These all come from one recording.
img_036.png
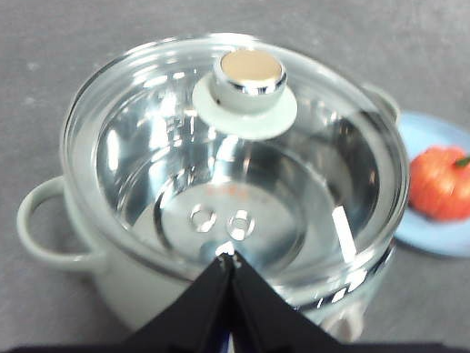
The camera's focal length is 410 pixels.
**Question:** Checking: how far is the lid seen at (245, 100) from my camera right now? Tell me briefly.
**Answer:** It's roughly 9.7 inches from the lens.

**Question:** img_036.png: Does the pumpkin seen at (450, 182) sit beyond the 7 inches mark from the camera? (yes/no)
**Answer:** Yes

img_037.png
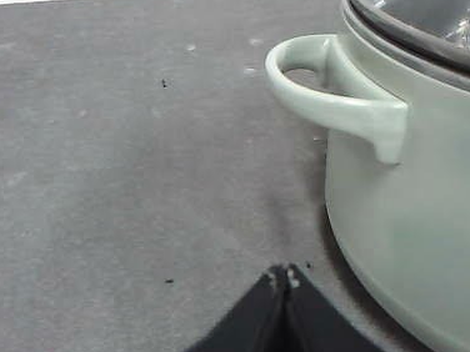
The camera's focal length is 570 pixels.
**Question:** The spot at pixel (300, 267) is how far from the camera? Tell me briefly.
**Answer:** 12.0 inches from the camera.

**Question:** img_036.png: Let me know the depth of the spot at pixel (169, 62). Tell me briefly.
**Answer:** About 13.6 inches.

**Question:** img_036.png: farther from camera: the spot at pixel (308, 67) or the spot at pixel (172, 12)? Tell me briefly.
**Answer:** I'd go with the spot at pixel (172, 12).

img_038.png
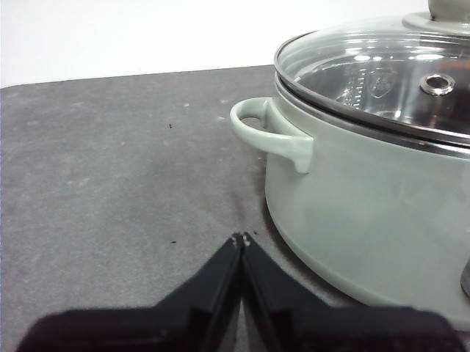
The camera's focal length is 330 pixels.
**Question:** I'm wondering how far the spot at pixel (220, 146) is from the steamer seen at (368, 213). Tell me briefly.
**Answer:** Straight line: 10.9 inches.

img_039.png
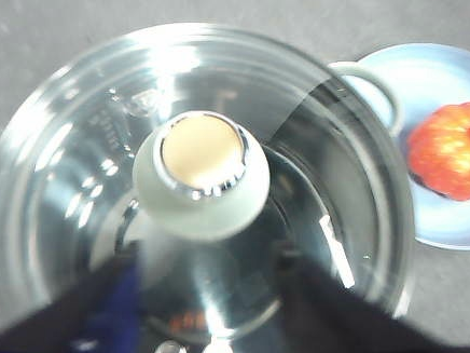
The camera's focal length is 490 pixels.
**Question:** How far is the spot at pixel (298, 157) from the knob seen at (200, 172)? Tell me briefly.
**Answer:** Somewhere around 4.6 inches.

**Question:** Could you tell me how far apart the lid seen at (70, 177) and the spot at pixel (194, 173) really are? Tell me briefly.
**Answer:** Best guess: 4.9 inches.

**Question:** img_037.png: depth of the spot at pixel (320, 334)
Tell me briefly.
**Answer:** The depth is 3.7 inches.

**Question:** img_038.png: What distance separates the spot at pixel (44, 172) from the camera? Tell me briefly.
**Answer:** It's about 15.8 inches away.

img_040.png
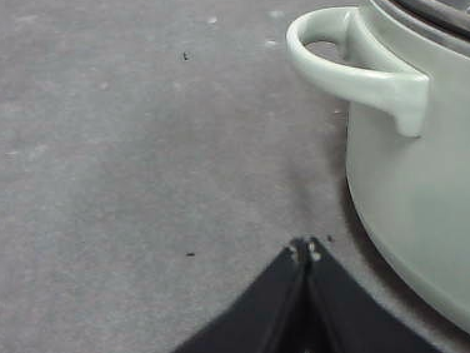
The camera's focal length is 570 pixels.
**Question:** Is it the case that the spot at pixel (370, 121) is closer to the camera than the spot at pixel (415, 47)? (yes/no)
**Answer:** No

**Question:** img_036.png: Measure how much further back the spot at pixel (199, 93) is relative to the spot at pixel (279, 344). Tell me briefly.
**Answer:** 7.7 inches behind.

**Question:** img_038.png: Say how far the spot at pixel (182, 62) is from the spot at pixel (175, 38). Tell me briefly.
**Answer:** I'd say 1.9 inches.

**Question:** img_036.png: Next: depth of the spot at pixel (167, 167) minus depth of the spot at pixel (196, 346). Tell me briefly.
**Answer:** That's about 10.1 inches.

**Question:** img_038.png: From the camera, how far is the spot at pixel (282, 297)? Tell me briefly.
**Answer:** Somewhere near 3.2 inches.

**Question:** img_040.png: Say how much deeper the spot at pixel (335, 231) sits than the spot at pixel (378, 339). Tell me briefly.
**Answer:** Close to 8.9 inches.

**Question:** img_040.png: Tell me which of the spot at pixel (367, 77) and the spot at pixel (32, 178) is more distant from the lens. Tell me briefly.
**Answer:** The spot at pixel (32, 178) sits farther back.

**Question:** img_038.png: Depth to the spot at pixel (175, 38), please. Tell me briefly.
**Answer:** 27.5 inches from the camera.

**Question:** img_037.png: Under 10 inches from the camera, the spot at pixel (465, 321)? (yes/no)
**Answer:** Yes

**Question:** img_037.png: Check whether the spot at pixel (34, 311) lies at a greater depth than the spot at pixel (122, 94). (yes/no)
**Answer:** No

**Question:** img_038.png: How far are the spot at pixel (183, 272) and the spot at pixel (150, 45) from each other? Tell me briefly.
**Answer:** ~22.3 inches

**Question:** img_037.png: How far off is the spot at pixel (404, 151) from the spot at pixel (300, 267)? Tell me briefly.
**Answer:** Just about 4.9 inches.

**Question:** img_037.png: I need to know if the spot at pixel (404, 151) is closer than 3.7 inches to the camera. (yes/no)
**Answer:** No

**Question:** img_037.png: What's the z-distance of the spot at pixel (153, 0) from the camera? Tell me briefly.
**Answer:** It's roughly 27.6 inches from the lens.

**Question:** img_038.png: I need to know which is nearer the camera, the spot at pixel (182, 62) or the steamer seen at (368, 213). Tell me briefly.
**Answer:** I'd say the steamer seen at (368, 213).

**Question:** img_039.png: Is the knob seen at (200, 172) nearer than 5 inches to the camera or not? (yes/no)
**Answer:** No

